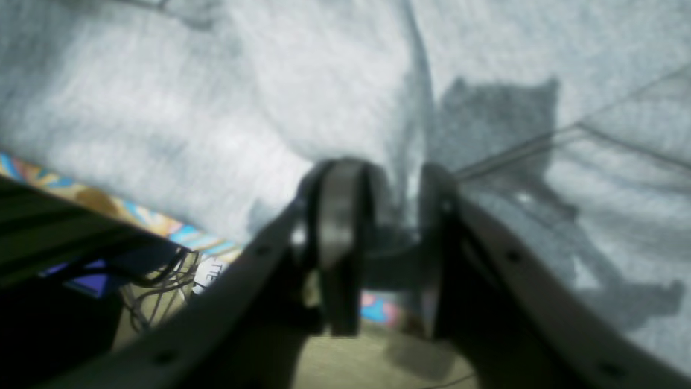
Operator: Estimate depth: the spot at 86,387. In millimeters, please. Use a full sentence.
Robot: Seen from the camera, the spot at 86,387 lies at a depth of 53 millimetres.
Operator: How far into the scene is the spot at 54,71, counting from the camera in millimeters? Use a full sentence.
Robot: The range from the camera to the spot at 54,71 is 167 millimetres.
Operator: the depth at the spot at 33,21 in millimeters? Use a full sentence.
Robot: Looking through the camera, the spot at 33,21 is about 164 millimetres away.
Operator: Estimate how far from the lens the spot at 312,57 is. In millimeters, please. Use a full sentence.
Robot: The spot at 312,57 sits 122 millimetres from the camera.
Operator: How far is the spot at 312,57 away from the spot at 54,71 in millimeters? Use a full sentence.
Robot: Going straight from the spot at 312,57 to the spot at 54,71 covers 109 millimetres.
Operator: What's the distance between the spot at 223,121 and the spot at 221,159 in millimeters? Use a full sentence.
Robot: Measured in 3D, the distance from the spot at 223,121 to the spot at 221,159 is 15 millimetres.
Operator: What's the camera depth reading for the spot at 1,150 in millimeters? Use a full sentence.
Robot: As far as I can tell, the spot at 1,150 is 172 millimetres from the camera.
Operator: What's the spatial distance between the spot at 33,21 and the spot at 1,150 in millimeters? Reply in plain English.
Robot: Straight-line distance, the spot at 33,21 to the spot at 1,150: 51 millimetres.
